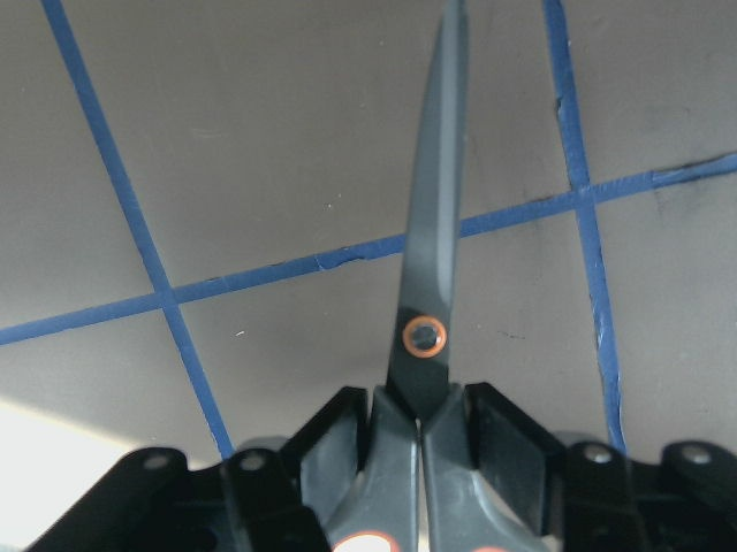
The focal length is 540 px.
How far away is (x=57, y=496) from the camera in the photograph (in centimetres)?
35.8

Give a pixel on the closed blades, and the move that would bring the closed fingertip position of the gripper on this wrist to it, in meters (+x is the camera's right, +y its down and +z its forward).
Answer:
[435, 265], offset (0.004, -0.041, -0.017)

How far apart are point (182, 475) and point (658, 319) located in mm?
281

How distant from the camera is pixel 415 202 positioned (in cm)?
14.5

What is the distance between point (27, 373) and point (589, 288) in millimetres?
340

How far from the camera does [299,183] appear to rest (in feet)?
0.947

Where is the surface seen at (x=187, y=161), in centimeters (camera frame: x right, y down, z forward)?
(-10.2, -6.0, 28.7)

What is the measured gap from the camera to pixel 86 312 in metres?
0.317

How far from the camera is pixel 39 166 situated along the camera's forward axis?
0.291 meters

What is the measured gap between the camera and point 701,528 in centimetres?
8.7

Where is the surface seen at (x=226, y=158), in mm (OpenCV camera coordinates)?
(-81, -62, 286)

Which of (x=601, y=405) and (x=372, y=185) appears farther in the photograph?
(x=601, y=405)

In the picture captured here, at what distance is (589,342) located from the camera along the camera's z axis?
310 mm

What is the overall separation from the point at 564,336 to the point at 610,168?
9.7cm

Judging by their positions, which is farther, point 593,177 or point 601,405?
point 601,405

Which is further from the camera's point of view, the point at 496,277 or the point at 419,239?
the point at 496,277

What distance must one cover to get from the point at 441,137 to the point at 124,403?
0.931 feet

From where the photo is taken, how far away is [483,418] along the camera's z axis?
13.3cm
